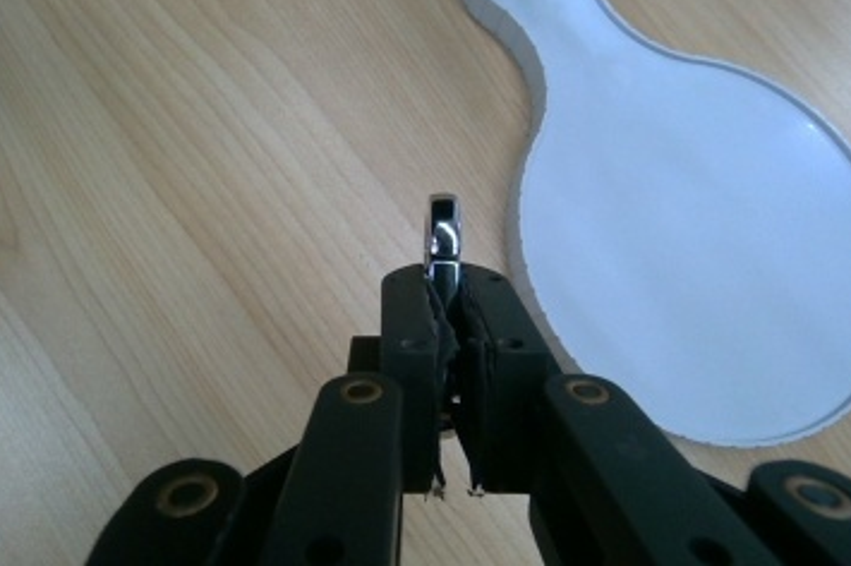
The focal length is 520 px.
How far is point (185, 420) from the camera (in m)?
0.190
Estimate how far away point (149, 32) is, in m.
0.222
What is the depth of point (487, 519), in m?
0.194
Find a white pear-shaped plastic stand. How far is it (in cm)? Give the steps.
Position in the image: (705, 248)
Edges: (668, 51), (737, 445)
Span in the image = √((737 - 668)² + (445 - 51)²) = 400 px
Real span ≈ 17.1 cm
Depth = focal length × real span / span in the image = 520 × 17.1 / 400 = 22.2 cm
